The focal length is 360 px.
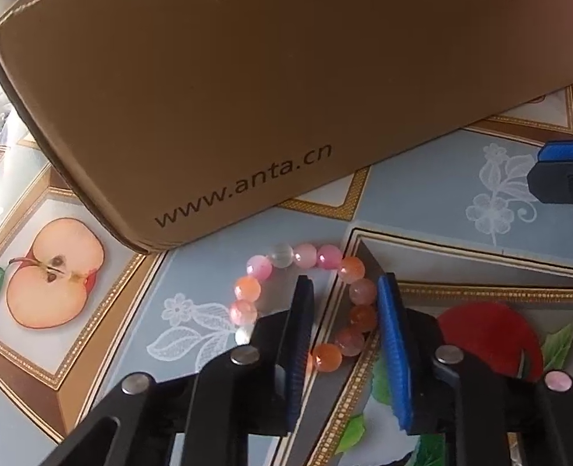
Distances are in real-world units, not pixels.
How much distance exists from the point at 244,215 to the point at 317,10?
0.09 meters

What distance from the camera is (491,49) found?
12.2cm

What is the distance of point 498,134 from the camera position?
0.518 feet

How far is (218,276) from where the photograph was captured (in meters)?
0.14

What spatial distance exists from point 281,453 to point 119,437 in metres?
0.06

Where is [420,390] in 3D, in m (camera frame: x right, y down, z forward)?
(0.028, 0.036, 0.070)

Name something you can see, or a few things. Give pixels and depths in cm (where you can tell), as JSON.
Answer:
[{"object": "desk", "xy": [515, 183], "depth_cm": 14.0}, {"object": "bead bracelet", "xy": [351, 270]}]

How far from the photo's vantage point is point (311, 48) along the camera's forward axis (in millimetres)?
98

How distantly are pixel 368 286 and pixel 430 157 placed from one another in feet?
0.24

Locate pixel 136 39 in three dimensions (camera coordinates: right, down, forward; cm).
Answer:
(-4.0, -4.7, 7.6)

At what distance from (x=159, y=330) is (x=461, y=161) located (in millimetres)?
151

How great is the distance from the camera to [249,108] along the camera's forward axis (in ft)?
0.36

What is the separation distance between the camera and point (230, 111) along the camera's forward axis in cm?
10.7

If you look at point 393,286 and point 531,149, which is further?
point 531,149

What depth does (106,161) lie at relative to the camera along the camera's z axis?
0.336 ft

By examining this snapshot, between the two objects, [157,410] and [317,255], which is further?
[317,255]

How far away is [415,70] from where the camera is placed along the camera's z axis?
0.12 meters

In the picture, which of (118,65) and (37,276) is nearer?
(118,65)
